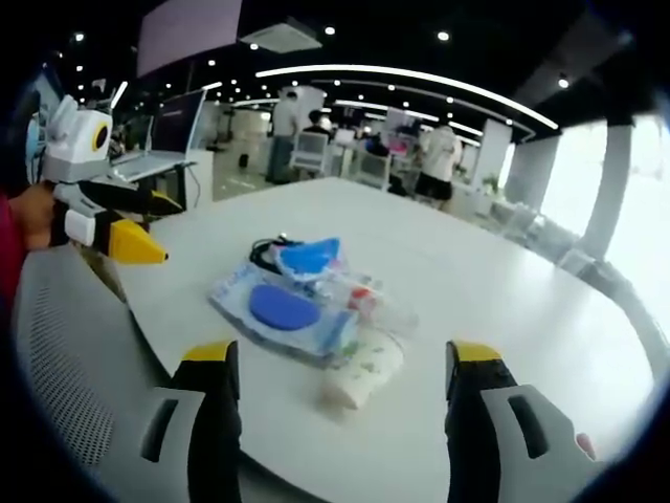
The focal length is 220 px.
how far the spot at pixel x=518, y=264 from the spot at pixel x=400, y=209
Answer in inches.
23 in

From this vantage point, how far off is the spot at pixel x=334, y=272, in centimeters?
41 cm

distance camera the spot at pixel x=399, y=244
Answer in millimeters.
606 mm

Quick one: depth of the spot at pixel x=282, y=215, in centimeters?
64 cm

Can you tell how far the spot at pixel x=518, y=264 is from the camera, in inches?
26 in

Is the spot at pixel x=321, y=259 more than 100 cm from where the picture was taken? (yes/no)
no

